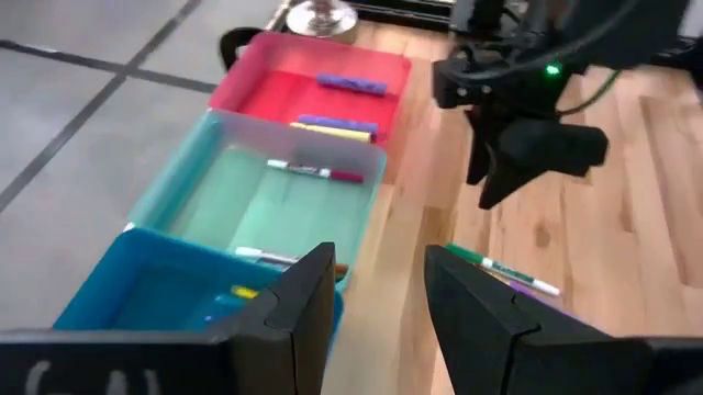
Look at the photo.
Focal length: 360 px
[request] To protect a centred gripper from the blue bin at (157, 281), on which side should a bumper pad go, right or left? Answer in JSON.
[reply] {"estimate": "left"}
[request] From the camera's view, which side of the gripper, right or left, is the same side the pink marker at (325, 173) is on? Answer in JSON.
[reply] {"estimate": "left"}
